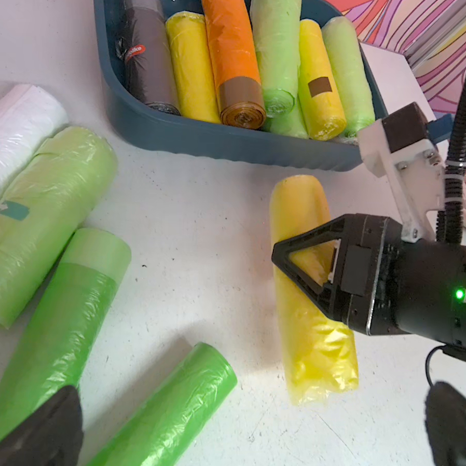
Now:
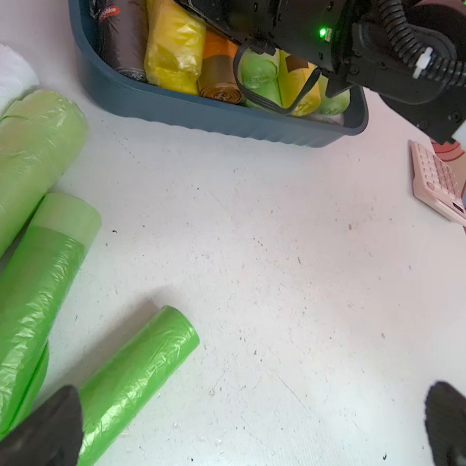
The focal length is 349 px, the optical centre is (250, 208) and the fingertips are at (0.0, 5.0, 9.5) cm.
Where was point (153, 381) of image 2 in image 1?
[190, 427]
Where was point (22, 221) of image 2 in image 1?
[52, 258]
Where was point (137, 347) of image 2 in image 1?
[172, 389]
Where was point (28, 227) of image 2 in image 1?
[59, 263]
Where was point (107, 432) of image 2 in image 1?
out of view
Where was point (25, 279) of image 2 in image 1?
[56, 318]
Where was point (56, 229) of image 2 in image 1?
[87, 264]
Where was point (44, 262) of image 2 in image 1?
[76, 300]
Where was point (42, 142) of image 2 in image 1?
[73, 178]
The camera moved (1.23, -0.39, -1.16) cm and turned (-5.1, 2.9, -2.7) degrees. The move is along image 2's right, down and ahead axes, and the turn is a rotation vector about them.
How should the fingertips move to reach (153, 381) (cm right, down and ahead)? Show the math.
Match in image 1: (190, 427)
Lens distortion: small
Corrected for the turn = (190, 427) rotated by (5.1, -2.9, 2.7) degrees = (166, 385)
Shift in x = 166 − 153 = 13 px
Pixels from centre = 166 − 250 = -84 px
Depth = (focal length × move right − pixels from centre × move ahead) / shift = (349 × 1.23 − (-84) × (-1.16)) / 13 = (429.27 − 97.44) / 13 = 331.83 / 13 = 25.5 cm
Right of the camera ≈ -7.1 cm
Down from the camera ≈ 11.9 cm
From the fingertips = (right, down, depth) − fingertips = (-7.1, 11.9, 25.5) − (0.0, 5.0, 9.5) = (-7.1, 6.9, 16.0) cm
Would closing now pinch that exact spot? no
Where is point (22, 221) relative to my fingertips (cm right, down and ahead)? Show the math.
Match in image 1: (52, 258)
Lens distortion: small
Corrected for the turn = (52, 258) rotated by (5.1, -2.9, 2.7) degrees = (28, 218)
Shift in x = 28 − 22 = 6 px, too small to triangulate
Depth ≈ 23.9 cm
Right of the camera = (x − centre x) × depth / focal length = (22 − 250) × 23.9 / 349 = -15.6 cm
Down from the camera = (y − centre y) × depth / focal length = (221 − 208) × 23.9 / 349 = 0.9 cm
From the fingertips = (right, down, depth) − fingertips = (-15.6, 0.9, 23.9) − (0.0, 5.0, 9.5) = (-15.6, -4.1, 14.4) cm
Would closing now pinch that exact spot? no
